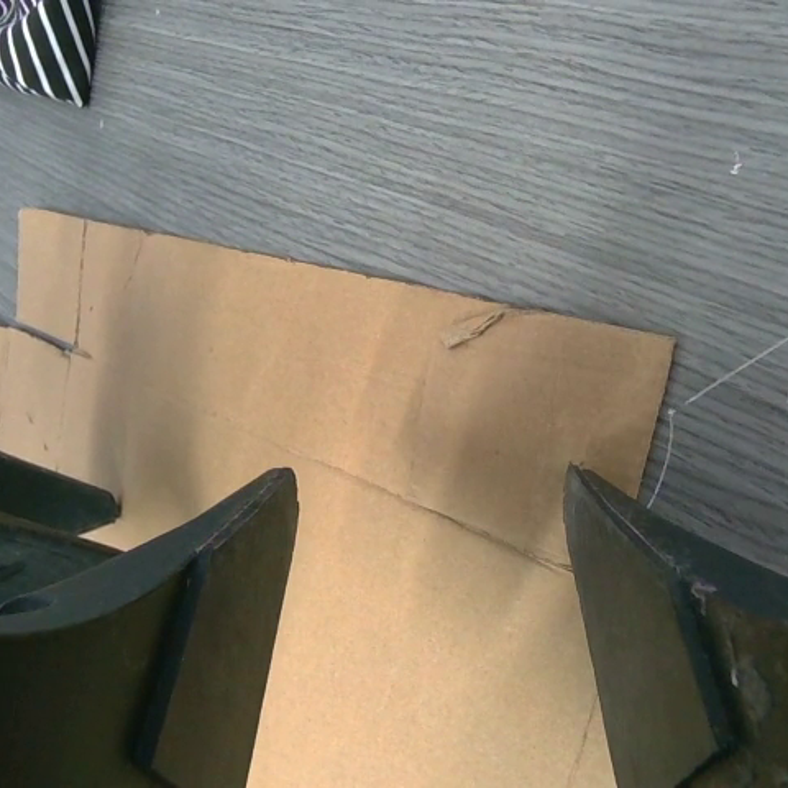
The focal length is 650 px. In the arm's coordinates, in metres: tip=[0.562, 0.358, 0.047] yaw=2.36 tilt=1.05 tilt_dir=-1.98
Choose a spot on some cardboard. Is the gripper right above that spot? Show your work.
Cardboard: pixel (430, 414)
Spot straight below the gripper: (474, 474)
Gap right in the image ≈ -0.013 m
Gap up in the image ≈ 0.016 m
Image right, in the arm's axes = (cos(yaw), sin(yaw)) = (cos(2.36), sin(2.36)) = (-0.710, 0.704)
Image up, in the arm's axes = (-sin(yaw), cos(yaw)) = (-0.704, -0.710)
Move = gap right × image right + gap up × image up = -0.013 × (-0.710, 0.704) + 0.016 × (-0.704, -0.710) = (-0.002, -0.021) m
New position = tip + move = (0.562, 0.358) + (-0.002, -0.021) = (0.560, 0.337) m
Distance to move = √((-0.002)² + (-0.021)²) = 0.021 m
Lined up (within 0.02 m)? 0.021 ≥ 0.02, so no
